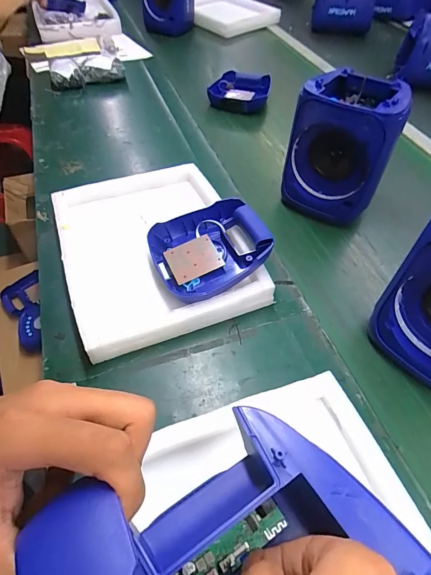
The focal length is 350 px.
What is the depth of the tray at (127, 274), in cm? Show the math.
Edges: (79, 336), (269, 273)
Actual size ≈ 33.7 cm
Size in the image = √((269 - 79)² + (336 - 273)²) = 200 px
Depth = focal length · actual size / size in the image = 350 · 33.7 / 200 = 59.0 cm
